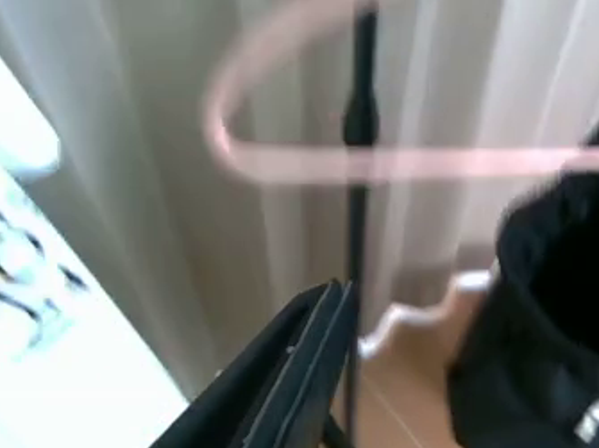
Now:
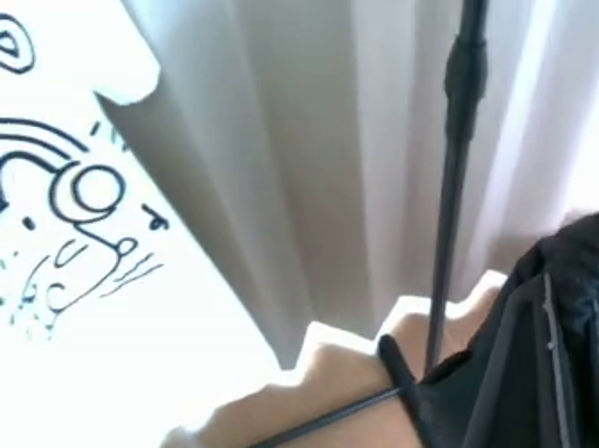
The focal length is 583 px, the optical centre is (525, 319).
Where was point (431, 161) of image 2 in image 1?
[328, 203]
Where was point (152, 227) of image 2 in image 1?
[67, 286]
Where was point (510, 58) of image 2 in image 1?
[396, 101]
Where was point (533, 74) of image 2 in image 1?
[416, 117]
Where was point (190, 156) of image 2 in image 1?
[91, 217]
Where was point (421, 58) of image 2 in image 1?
[310, 109]
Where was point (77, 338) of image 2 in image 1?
out of view
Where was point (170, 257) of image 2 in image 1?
[82, 316]
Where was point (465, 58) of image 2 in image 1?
[360, 111]
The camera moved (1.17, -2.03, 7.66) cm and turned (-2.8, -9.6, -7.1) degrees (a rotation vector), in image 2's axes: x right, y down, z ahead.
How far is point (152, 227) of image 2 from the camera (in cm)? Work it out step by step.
Same point in image 1: (67, 286)
Lens distortion: small
Without the rotation = (67, 286) rotated by (2.8, 9.6, 7.1) degrees = (214, 217)
Parallax in x = 214 − 152 = 62 px
Pixels from centre = 214 − 525 = -311 px
Depth = (focal length × move right − pixels from centre × move ahead) / parallax = (583 × 1.17 − (-311) × 7.66) / 62 = (682.11 − (-2382.26)) / 62 = 3064.37 / 62 = 49.4 cm
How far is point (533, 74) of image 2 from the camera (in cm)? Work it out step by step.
Same point in image 1: (416, 117)
Lens distortion: small
Without the rotation = (416, 117) rotated by (2.8, 9.6, 7.1) degrees = (541, 81)
Parallax in x = 541 − 533 = 8 px, too small to triangulate
Depth ≈ 79.7 cm
